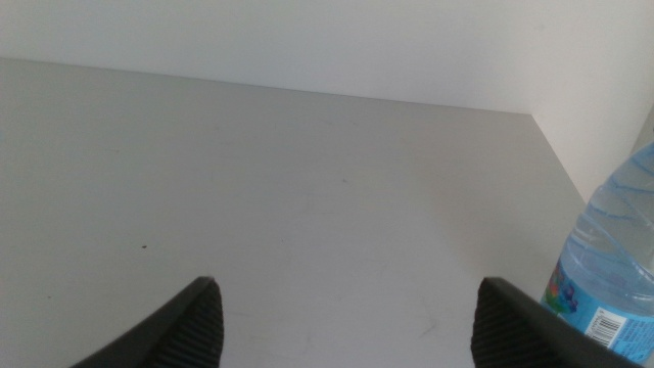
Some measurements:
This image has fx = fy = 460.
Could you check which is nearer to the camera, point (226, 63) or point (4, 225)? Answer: point (4, 225)
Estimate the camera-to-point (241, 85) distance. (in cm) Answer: 63.3 cm
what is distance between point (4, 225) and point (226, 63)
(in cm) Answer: 35.2 cm
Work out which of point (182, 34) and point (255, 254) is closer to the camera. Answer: point (255, 254)
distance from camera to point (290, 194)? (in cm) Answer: 42.2 cm
